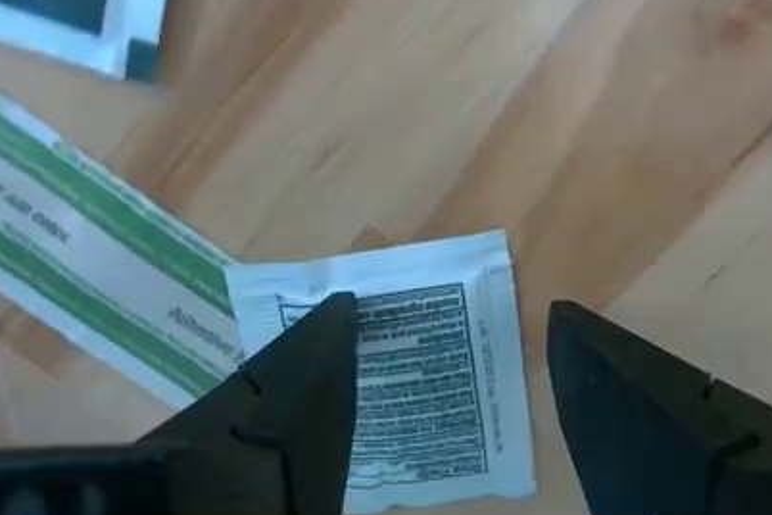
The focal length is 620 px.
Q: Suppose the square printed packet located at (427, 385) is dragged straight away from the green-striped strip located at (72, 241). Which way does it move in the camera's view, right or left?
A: Right.
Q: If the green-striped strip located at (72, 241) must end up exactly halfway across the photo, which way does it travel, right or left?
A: Right.
